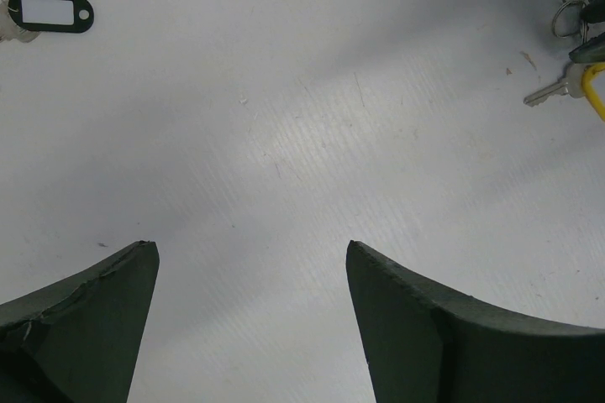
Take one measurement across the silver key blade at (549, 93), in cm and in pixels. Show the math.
Actual size ≈ 3.1 cm
Edges: (528, 104), (566, 85)
Apparent size = √((566 - 528)² + (104 - 85)²) = 42 px
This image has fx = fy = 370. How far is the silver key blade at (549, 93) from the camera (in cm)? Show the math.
Depth = focal length · actual size / apparent size = 370 · 3.1 / 42 = 27.3 cm
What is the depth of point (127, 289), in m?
0.115
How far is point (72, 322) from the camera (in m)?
0.082
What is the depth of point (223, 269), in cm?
25.4
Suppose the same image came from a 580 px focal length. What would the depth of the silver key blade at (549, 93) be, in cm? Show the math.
Depth = focal length · actual size / apparent size = 580 · 3.1 / 42 = 42.8 cm
